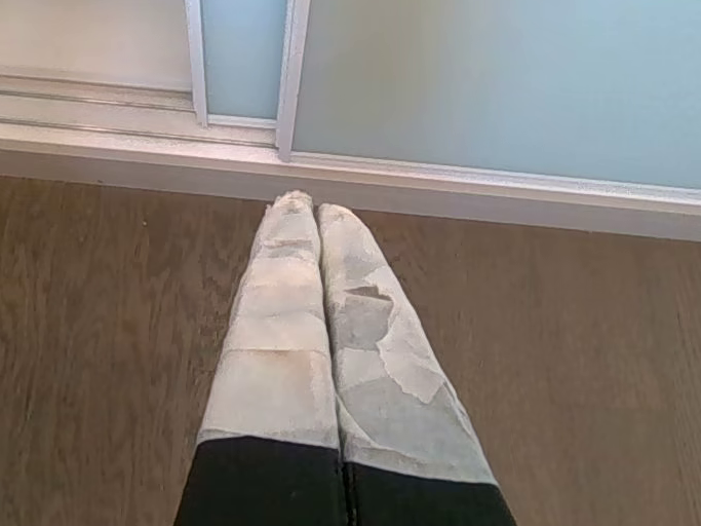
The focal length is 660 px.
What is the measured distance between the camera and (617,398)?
81.7 cm

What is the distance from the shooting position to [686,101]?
2.278 feet

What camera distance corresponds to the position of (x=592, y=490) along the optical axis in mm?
763

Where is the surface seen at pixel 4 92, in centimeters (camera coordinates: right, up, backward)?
(-42.3, 20.8, -74.8)

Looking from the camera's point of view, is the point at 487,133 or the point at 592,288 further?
the point at 592,288

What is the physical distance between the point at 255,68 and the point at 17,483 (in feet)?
1.650

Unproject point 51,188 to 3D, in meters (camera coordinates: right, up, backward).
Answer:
(-0.379, 0.094, -0.787)

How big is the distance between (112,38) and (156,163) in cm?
18.7

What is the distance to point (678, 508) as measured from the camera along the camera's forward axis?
775 mm

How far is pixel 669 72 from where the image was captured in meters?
0.659

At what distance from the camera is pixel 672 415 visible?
82.0 cm

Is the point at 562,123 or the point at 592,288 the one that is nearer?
the point at 562,123

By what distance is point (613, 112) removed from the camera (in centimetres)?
70.8

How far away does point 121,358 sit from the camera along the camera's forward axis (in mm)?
716

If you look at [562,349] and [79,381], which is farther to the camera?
[562,349]

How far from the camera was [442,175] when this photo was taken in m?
0.796

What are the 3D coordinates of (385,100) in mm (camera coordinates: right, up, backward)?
(32, 167, -685)

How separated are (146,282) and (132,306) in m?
0.034

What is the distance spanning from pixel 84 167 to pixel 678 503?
0.780m

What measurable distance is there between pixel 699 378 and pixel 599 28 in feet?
1.513

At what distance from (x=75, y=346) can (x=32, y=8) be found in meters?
0.451
